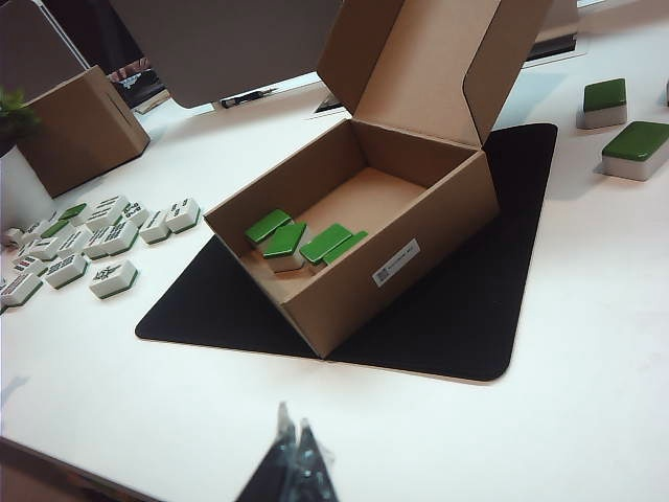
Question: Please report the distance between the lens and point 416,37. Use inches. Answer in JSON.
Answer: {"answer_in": 18.1}

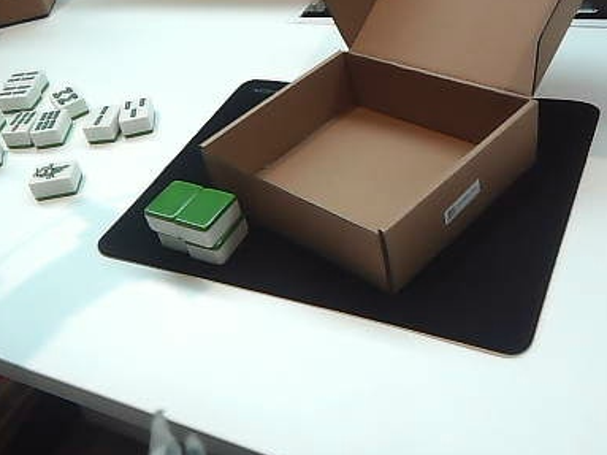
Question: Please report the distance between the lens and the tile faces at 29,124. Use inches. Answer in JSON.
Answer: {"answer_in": 30.6}

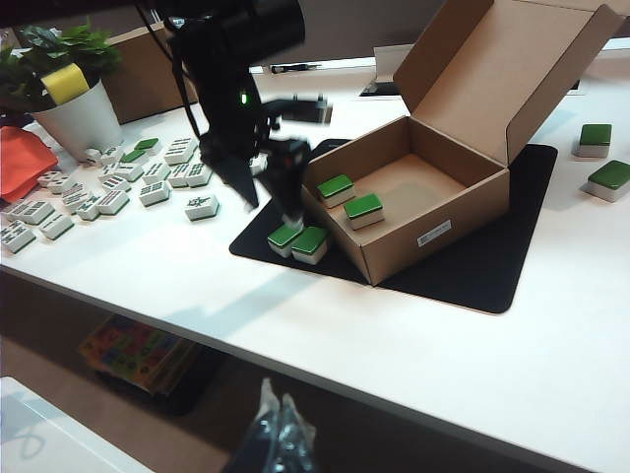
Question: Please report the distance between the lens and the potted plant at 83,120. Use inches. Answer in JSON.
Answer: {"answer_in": 36.3}

